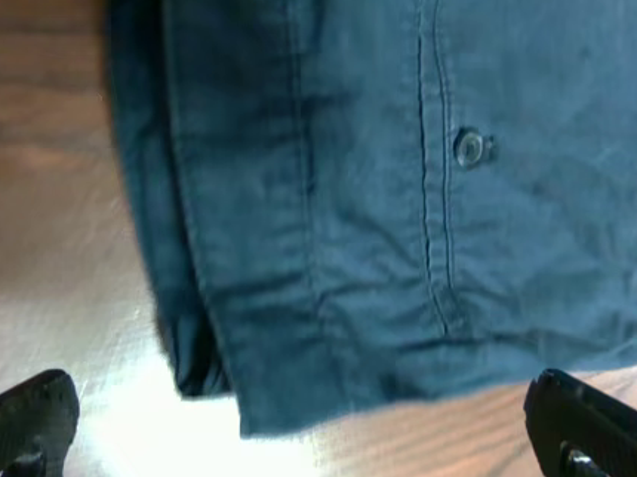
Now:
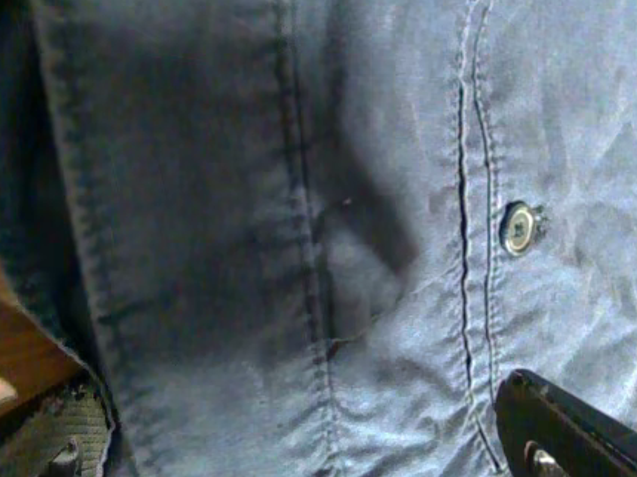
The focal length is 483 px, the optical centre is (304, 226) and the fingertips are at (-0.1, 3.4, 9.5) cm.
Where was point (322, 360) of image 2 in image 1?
[304, 193]
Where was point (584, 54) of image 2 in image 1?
[544, 32]
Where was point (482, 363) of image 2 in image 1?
[439, 249]
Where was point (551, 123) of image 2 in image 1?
[509, 80]
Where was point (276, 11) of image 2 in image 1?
out of view
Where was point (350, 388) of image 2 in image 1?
[322, 217]
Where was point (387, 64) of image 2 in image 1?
[349, 9]
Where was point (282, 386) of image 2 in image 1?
[277, 202]
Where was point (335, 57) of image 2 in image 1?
[319, 4]
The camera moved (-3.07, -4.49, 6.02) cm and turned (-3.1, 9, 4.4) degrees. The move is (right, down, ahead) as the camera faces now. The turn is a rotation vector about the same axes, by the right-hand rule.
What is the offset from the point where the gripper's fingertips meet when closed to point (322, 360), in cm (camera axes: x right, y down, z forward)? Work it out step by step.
Match in image 1: (304, 193)
Lens distortion: small
With the camera's turn undone = (304, 193) rotated by (3.1, -9, -4.4) degrees = (224, 169)
Disparity in y = 169 - 360 = -191 px
Pixels from centre = 169 - 226 = -57 px
Depth = (focal length * move down - pixels from centre * move ahead) / disparity = (483 * (-4.49) - (-57) * 6.02) / (-191) = (-2168.67 - (-343.14)) / (-191) = -1825.53 / (-191) = 9.6 cm
Right of the camera = (x - centre x) * depth / focal length = (322 - 304) * 9.6 / 483 = 0.4 cm
Down from the camera = (y - centre y) * depth / focal length = (360 - 226) * 9.6 / 483 = 2.7 cm
Offset = (right, down, depth) - fingertips = (0.4, 2.7, 9.6) - (-0.1, 3.4, 9.5) = (0.5, -0.7, 0.1) cm
Would closing now pinch that exact spot? yes
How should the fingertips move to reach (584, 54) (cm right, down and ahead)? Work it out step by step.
Match in image 1: (544, 32)
Lens distortion: small
With the camera's turn undone = (544, 32) rotated by (3.1, -9, -4.4) degrees = (444, -1)
Disparity in x = 444 - 584 = -140 px
Pixels from centre = 444 - 304 = 140 px
Depth = (focal length * move right - pixels from centre * move ahead) / disparity = (483 * (-3.07) - 140 * 6.02) / (-140) = (-1482.81 - 842.8) / (-140) = -2325.61 / (-140) = 16.6 cm
Right of the camera = (x - centre x) * depth / focal length = (584 - 304) * 16.6 / 483 = 9.6 cm
Down from the camera = (y - centre y) * depth / focal length = (54 - 226) * 16.6 / 483 = -5.9 cm
Offset = (right, down, depth) - fingertips = (9.6, -5.9, 16.6) - (-0.1, 3.4, 9.5) = (9.7, -9.3, 7.1) cm
Would closing now pinch that exact spot? no
